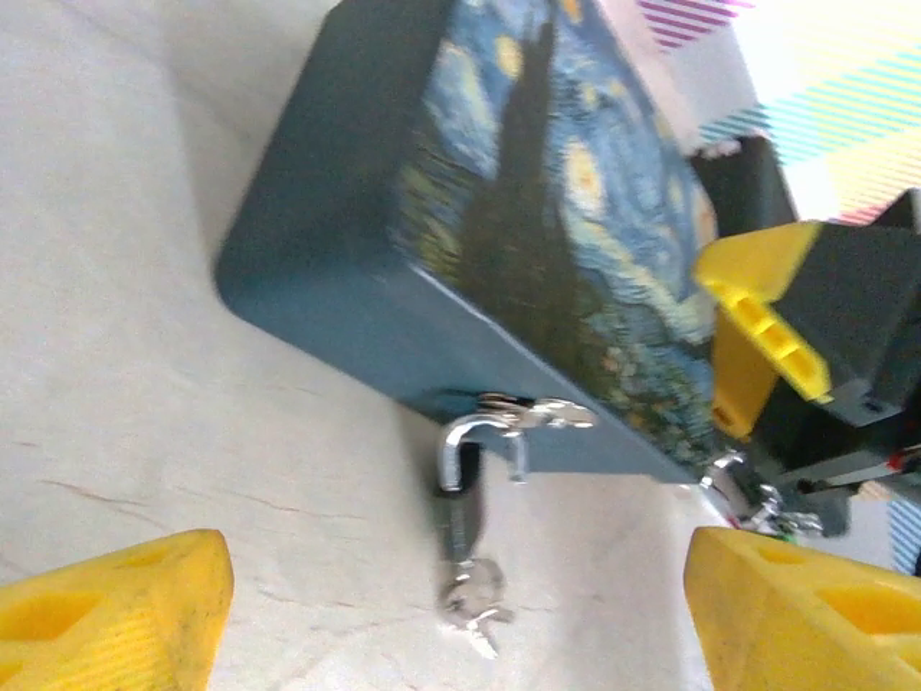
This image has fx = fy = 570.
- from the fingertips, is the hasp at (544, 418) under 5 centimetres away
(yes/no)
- No
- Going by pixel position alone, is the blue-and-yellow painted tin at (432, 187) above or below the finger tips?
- Above
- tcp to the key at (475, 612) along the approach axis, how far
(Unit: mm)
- Approx. 81 millimetres
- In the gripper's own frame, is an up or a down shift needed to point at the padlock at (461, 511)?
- Down
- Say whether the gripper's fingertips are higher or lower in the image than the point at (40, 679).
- Higher
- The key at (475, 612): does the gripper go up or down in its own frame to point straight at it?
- Down
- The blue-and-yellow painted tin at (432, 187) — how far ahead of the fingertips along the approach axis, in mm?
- Approx. 45 millimetres
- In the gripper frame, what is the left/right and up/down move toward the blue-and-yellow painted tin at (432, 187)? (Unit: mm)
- 5 millimetres to the left; 52 millimetres up
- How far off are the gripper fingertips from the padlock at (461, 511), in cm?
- Approx. 10.5 centimetres
